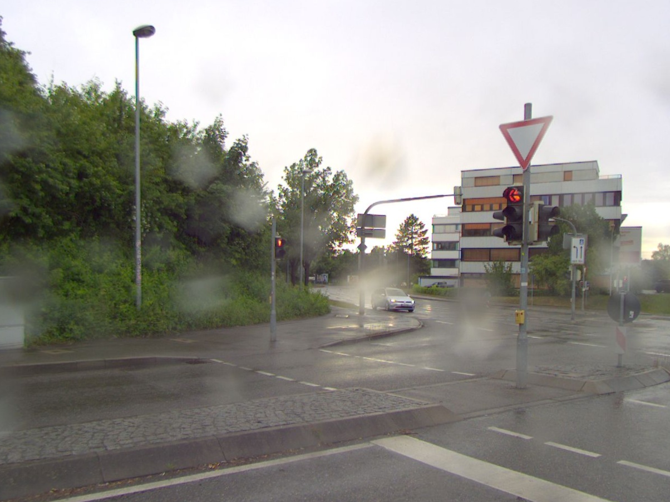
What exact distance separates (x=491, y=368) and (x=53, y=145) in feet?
45.4

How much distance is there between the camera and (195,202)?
2234cm

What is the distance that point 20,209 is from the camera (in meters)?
13.8

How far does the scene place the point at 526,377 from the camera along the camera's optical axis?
8.89 metres

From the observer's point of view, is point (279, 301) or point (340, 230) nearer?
point (279, 301)

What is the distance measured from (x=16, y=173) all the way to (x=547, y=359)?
13660 millimetres

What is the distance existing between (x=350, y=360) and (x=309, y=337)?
4411mm

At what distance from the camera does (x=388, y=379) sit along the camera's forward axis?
867 centimetres

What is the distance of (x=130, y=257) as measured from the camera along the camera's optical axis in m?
17.8

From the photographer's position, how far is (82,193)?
17101 mm

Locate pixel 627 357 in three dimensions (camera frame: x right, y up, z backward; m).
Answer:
(5.43, -1.91, -10.25)

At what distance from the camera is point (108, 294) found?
14621mm

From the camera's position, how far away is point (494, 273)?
214 ft

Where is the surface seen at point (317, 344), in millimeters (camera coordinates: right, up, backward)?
(-439, -2273, -13600)

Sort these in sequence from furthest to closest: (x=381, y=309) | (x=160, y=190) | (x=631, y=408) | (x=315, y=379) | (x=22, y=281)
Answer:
1. (x=381, y=309)
2. (x=160, y=190)
3. (x=22, y=281)
4. (x=631, y=408)
5. (x=315, y=379)

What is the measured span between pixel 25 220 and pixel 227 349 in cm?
804

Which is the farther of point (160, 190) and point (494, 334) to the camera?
point (160, 190)

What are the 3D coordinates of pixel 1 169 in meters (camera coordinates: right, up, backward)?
(-8.64, 2.03, -14.10)

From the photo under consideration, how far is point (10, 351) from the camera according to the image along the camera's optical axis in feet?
36.6

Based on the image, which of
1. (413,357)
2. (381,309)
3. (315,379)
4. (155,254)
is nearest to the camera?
(315,379)

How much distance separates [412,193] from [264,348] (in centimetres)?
1918

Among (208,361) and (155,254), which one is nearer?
(208,361)

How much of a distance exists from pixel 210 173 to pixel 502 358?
48.9 feet
